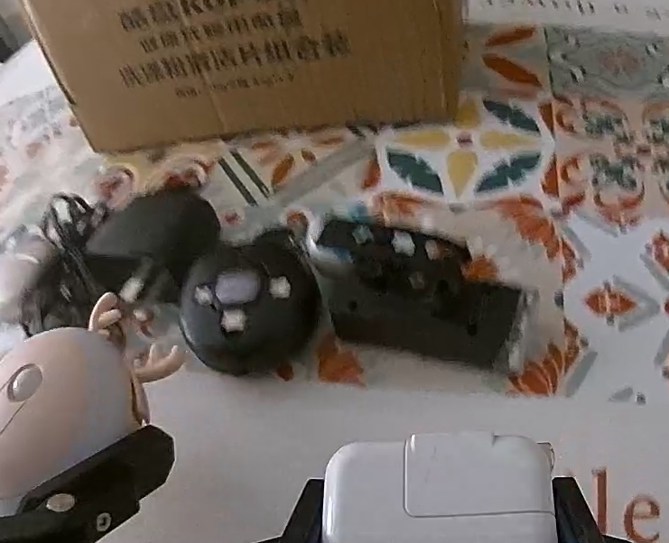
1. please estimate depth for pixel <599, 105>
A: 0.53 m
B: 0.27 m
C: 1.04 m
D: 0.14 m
B
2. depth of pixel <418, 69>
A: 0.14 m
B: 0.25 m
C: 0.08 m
B
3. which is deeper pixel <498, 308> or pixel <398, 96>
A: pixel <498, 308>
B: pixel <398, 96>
B
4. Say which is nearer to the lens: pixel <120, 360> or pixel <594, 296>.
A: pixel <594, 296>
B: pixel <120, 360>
B
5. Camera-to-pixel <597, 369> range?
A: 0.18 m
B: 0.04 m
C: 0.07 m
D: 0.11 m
A
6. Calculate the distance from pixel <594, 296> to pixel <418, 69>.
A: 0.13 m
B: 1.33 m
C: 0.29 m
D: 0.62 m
A
